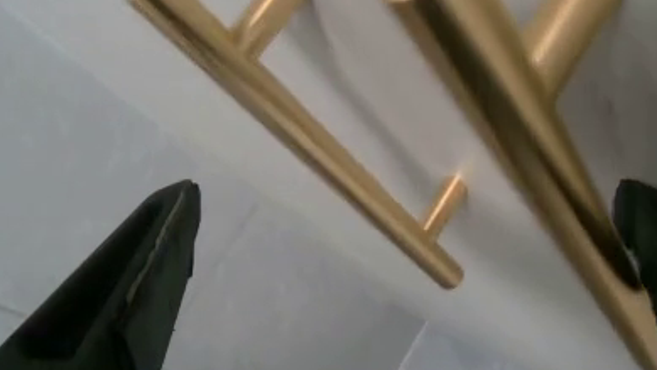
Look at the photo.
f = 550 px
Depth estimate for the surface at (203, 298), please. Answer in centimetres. 59.1 cm
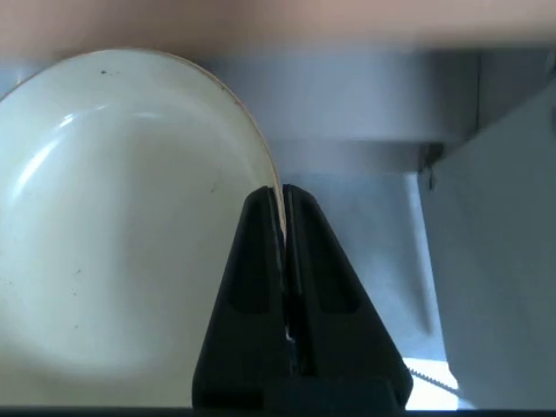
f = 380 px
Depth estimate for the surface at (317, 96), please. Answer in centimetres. 52.9 cm
